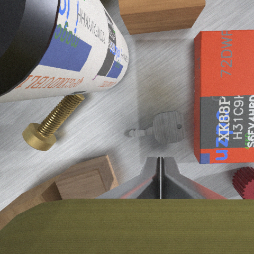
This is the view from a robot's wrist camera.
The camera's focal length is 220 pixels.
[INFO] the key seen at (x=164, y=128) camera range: 7 inches
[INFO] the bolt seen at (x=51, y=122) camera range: 7 inches
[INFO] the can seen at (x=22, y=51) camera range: 2 inches
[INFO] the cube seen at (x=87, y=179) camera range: 6 inches
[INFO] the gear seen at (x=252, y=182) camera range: 6 inches
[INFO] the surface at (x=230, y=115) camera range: 6 inches
